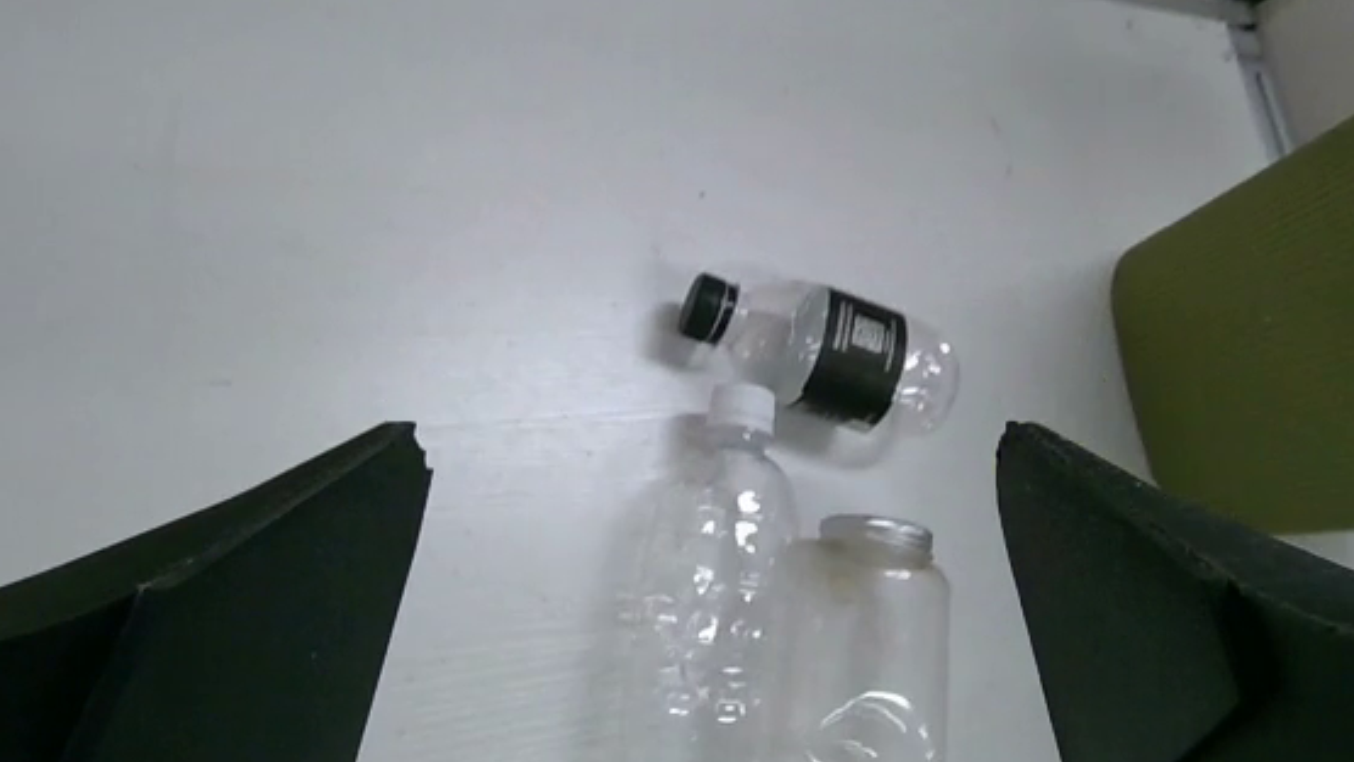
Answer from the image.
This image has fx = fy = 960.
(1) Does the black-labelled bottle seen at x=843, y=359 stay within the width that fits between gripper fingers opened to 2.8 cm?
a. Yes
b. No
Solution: b
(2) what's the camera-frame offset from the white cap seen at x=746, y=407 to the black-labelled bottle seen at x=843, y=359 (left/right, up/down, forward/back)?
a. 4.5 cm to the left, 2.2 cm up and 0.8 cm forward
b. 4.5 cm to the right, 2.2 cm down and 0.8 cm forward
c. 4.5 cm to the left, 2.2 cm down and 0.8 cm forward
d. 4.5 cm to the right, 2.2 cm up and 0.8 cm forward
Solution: d
